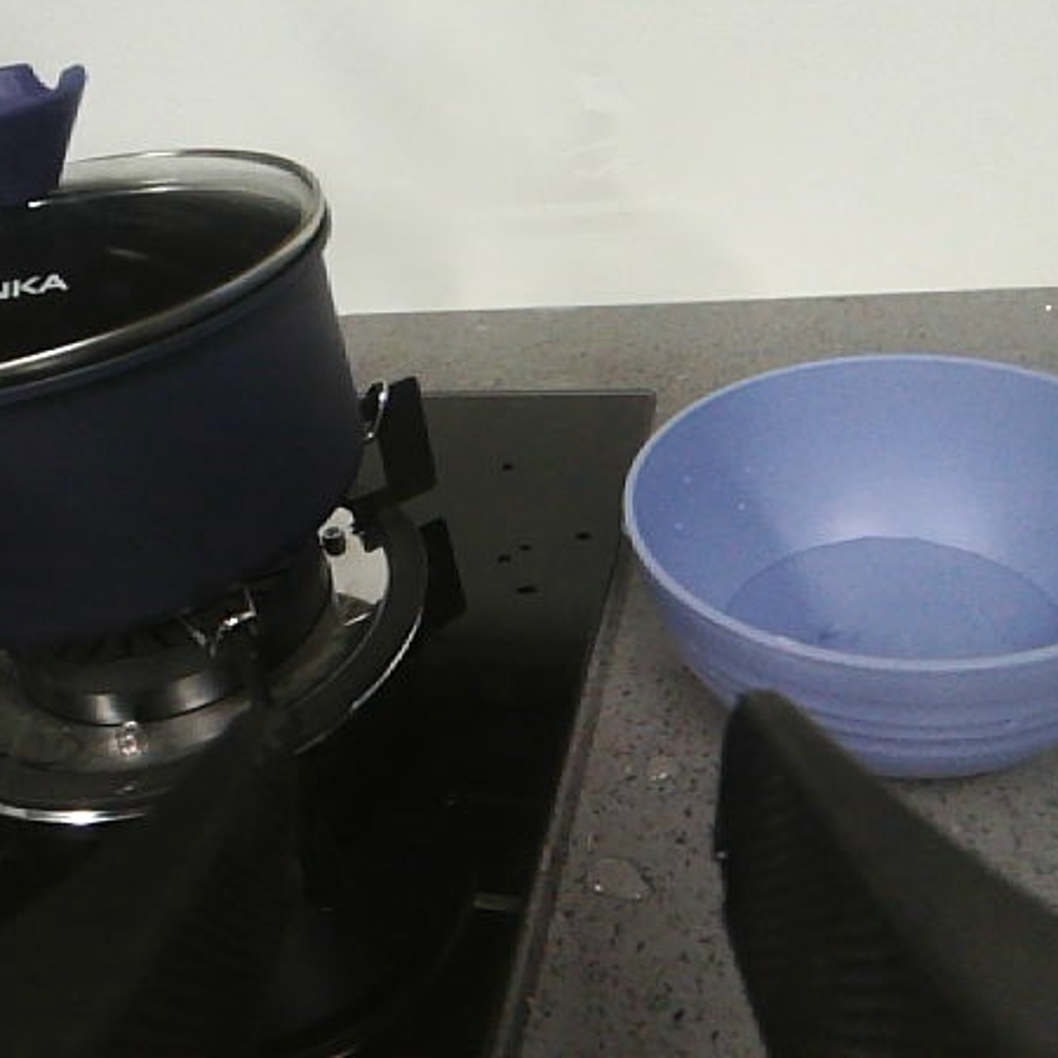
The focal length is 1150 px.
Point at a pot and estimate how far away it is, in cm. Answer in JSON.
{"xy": [64, 405], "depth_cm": 27.8}
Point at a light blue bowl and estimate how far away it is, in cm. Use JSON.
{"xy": [946, 551], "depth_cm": 37.9}
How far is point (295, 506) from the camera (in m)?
0.327
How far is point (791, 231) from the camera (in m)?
0.578
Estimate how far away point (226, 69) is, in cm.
57.7
